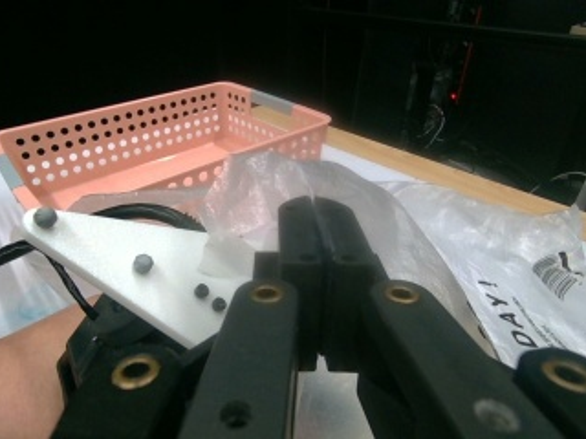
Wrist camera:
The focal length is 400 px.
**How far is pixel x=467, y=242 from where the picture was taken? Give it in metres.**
Roughly 0.344 metres

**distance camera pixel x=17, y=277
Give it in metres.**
Roughly 0.333 metres

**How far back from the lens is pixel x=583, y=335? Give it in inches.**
Roughly 11.0 inches

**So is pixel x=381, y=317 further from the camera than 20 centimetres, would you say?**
No

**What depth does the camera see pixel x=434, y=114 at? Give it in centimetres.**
Roughly 188.6 centimetres

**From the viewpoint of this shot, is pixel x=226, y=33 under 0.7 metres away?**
No

